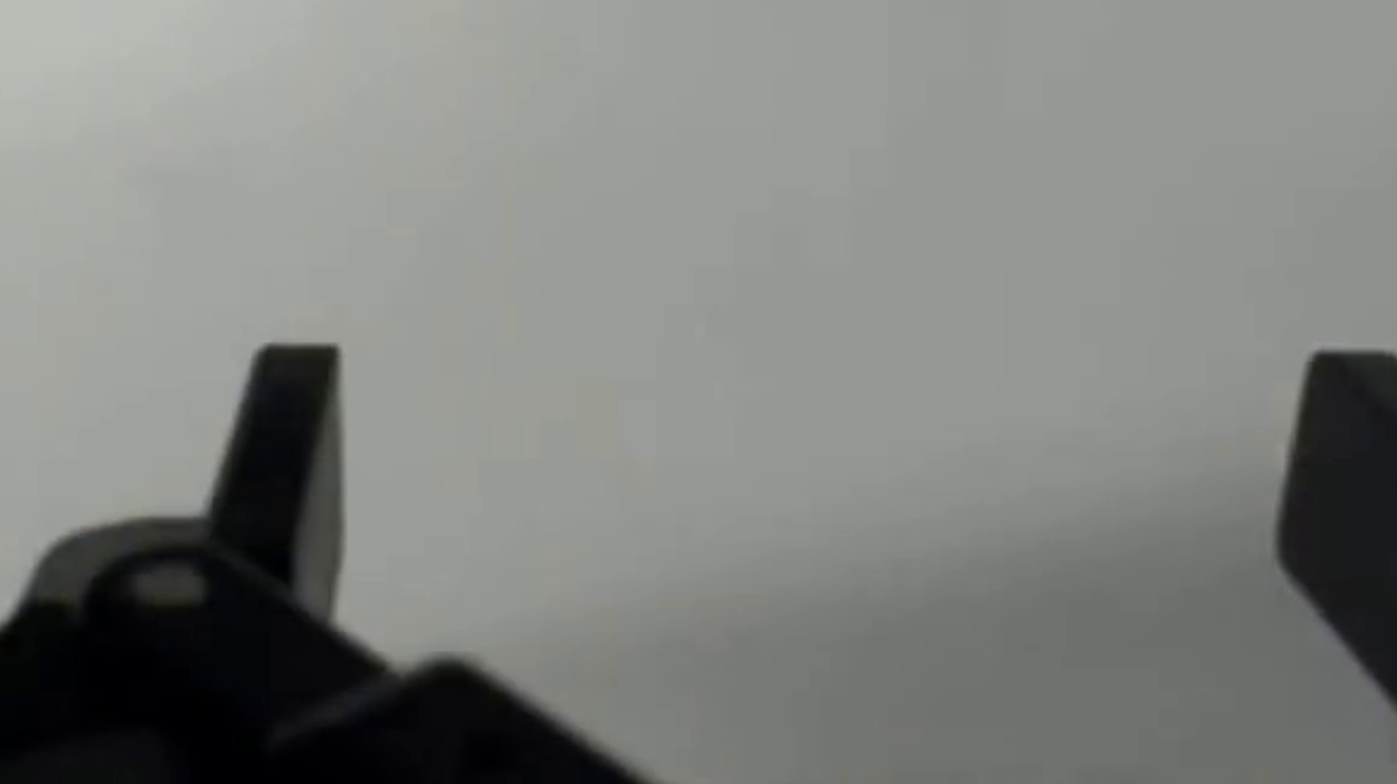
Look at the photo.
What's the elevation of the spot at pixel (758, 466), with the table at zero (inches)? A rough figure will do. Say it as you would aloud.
Zero inches
